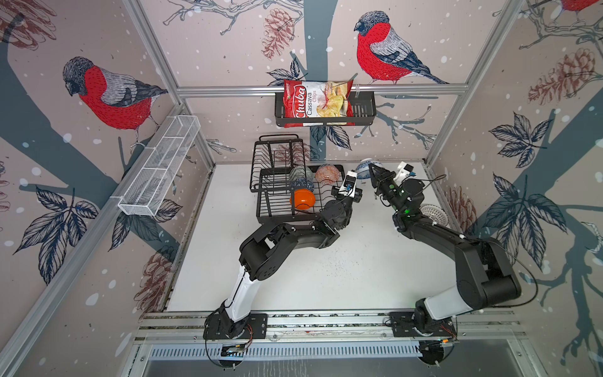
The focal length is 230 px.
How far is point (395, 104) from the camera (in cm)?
105.3
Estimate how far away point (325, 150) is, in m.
1.26
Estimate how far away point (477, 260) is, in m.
0.46
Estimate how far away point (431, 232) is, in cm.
58.9
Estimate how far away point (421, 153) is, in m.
1.25
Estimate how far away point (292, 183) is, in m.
1.06
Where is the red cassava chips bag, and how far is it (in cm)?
(302, 99), 90.5 cm
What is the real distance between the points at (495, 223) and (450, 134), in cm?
47.9
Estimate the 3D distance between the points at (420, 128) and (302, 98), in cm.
62.8
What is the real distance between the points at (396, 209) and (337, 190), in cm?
19.9
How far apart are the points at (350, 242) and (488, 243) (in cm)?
52.2
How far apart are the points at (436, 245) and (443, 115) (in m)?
0.77
